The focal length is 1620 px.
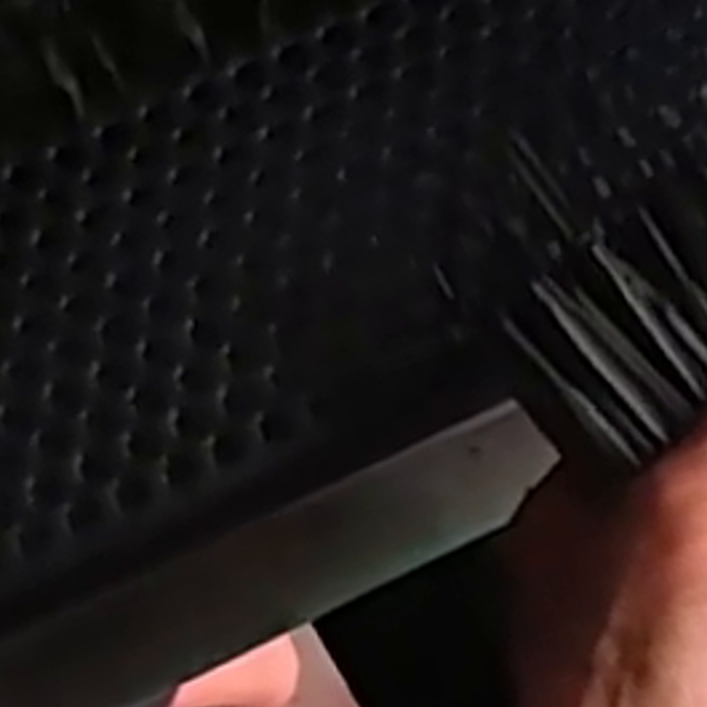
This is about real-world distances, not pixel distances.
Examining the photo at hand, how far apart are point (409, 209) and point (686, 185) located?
62mm

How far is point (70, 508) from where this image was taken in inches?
14.15

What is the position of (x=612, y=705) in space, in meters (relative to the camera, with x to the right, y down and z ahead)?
(0.045, 0.061, 0.292)

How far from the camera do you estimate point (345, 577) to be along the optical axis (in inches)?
17.90

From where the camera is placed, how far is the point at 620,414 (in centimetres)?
32.9

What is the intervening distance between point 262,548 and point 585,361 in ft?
0.476

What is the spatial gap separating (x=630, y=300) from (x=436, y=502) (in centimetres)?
13.4

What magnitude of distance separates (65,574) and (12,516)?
18mm

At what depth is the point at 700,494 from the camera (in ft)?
1.007

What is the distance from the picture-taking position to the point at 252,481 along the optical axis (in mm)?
367

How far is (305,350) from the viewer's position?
0.370m

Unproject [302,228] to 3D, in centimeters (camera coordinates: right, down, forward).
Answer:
(-1.2, -2.9, 37.2)

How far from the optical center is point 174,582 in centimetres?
43.9

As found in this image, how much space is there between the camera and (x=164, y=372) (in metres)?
0.368

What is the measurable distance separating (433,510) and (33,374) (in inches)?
5.34

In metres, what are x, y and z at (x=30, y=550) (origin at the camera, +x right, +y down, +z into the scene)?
(-0.072, 0.044, 0.358)

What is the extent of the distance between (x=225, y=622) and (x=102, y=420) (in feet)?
0.335

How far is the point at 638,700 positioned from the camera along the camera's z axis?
0.956ft
